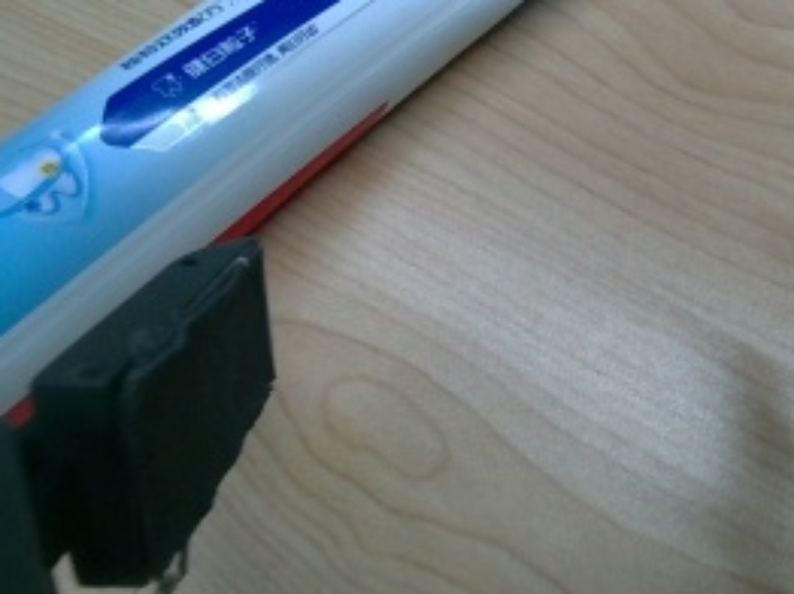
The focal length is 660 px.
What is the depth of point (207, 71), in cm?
11.7
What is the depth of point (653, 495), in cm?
11.0
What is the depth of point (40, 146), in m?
0.108
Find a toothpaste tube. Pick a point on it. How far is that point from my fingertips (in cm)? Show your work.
Where the fingertips would meet: pixel (538, 268), depth ≈ 11.2 cm
Toothpaste tube: pixel (137, 177), depth ≈ 11.0 cm
Ahead = object depth − fingertip depth = 11.0 − 11.2 = -0.2 cm
Right of the fingertips ≈ -6.7 cm
Down from the fingertips ≈ -1.5 cm
Total distance = √(ahead² + right² + down²) = √((-0.2)² + (-6.7)² + (-1.5)²) = 6.9 cm
